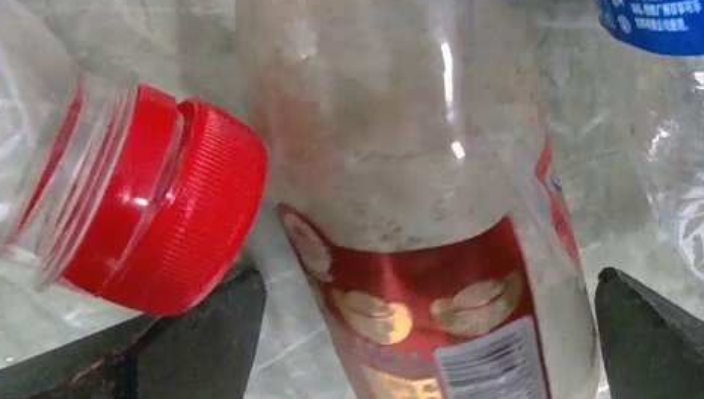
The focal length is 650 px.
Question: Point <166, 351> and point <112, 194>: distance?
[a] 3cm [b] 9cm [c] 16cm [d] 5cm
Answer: a

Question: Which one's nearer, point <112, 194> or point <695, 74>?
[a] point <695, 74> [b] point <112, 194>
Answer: b

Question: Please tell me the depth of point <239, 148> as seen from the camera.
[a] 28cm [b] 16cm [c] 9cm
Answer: c

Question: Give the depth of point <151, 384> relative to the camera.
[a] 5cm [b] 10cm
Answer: b

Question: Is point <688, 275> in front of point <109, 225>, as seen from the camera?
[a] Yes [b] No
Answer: b

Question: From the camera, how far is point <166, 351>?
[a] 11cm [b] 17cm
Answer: a

